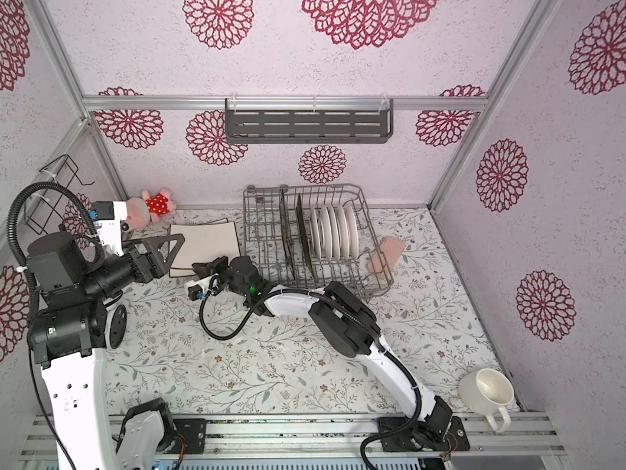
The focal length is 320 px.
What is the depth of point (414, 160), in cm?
113.6
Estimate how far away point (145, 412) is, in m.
0.65
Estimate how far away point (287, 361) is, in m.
0.87
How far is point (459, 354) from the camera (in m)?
0.88
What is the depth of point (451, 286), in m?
1.01
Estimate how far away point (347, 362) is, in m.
0.86
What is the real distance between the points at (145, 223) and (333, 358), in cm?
77.2
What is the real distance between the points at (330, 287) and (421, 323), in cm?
44.8
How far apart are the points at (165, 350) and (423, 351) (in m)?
0.71
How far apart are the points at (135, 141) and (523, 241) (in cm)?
118.0
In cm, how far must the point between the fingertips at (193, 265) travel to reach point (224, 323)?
19.1
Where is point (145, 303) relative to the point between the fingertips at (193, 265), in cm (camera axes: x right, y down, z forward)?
-15.6, 11.8, 3.8
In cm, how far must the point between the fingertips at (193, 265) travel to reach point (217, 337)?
23.0
